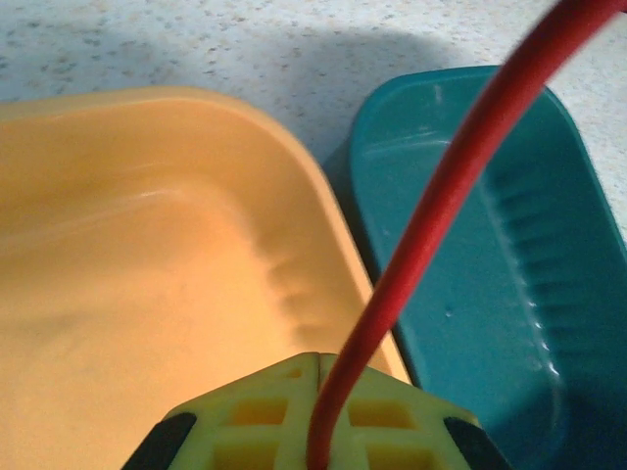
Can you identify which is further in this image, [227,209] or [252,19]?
[252,19]

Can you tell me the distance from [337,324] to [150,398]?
0.08 m

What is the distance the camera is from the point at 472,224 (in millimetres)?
254

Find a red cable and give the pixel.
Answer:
(441,196)

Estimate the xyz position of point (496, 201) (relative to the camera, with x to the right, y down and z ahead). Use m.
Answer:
(0.126, -0.023, 0.261)

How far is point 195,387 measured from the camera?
0.16 m

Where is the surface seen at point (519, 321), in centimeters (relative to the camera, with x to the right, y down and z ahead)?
(13.9, 5.9, 25.4)

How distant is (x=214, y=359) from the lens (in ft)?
0.55

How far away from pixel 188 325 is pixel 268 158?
8.3cm

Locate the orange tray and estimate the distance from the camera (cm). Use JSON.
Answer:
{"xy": [147, 245], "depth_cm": 16.5}

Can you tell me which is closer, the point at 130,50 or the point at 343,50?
the point at 130,50

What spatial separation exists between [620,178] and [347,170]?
347 mm

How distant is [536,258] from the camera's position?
25.1cm

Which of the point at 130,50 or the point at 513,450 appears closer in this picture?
the point at 130,50

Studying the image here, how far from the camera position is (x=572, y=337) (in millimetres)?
245

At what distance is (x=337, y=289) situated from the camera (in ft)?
0.47

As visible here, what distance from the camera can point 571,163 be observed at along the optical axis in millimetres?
221

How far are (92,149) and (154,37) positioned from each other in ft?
0.32

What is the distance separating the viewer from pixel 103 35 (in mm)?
180
